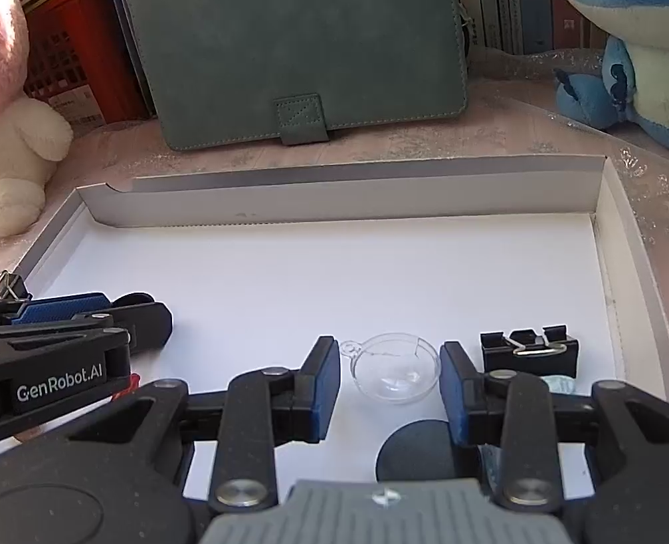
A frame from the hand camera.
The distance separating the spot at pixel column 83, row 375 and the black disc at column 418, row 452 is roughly 10 cm.
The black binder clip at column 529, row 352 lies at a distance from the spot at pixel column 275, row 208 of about 15 cm.
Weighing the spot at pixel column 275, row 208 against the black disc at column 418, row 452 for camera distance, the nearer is the black disc at column 418, row 452.
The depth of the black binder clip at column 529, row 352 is 16 cm.
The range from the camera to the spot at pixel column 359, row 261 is 22 cm.
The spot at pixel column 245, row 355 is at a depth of 20 cm.
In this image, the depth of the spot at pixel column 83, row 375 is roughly 13 cm.
